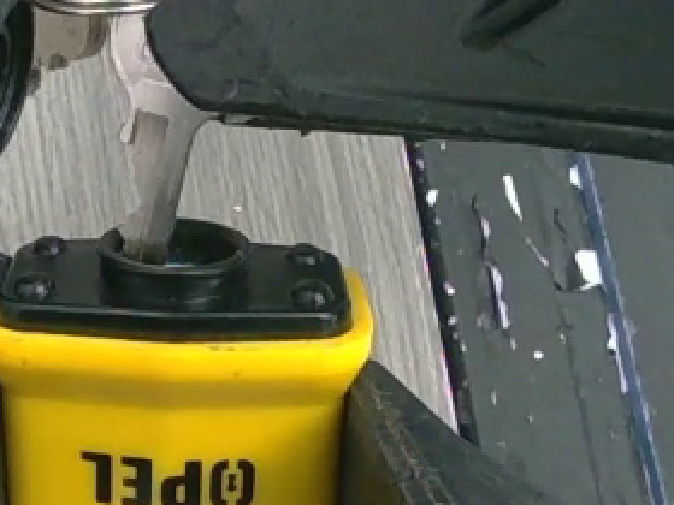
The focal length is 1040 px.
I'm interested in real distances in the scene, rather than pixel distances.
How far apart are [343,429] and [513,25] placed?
52 millimetres

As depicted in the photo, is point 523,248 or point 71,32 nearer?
point 71,32

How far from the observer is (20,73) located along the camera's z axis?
11.6 centimetres

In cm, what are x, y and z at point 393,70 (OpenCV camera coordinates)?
(0.6, -2.0, 11.4)

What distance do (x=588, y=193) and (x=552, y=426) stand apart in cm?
7.7

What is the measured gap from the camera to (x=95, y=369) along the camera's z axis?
0.393ft

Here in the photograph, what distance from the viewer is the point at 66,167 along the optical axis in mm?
256

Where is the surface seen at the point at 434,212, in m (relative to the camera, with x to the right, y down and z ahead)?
(0.027, -0.012, 0.312)

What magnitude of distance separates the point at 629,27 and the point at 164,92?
50 millimetres

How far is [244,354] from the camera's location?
0.122m

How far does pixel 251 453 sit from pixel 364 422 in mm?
17

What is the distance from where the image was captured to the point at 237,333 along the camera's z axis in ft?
0.407

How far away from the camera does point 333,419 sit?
128mm

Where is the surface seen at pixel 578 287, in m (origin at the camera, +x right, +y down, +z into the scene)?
(0.072, 0.011, 0.332)

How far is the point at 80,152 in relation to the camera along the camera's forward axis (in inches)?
10.21

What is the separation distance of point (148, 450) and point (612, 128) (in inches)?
2.55

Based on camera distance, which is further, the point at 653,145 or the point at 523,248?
the point at 523,248

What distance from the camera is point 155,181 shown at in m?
0.124

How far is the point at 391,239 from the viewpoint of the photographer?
301mm

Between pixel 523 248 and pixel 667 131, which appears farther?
pixel 523 248
